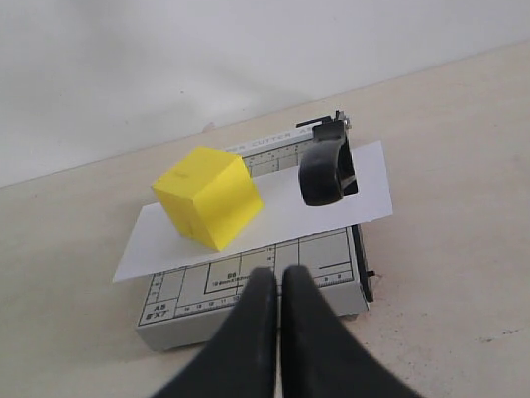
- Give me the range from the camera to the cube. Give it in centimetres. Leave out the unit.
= 39.4
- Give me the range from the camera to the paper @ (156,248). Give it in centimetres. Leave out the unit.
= 44.7
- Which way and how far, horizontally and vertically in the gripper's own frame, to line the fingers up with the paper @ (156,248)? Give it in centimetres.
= left: 11.0, then down: 15.1
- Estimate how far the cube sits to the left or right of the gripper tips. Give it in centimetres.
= left: 5.5
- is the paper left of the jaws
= Yes
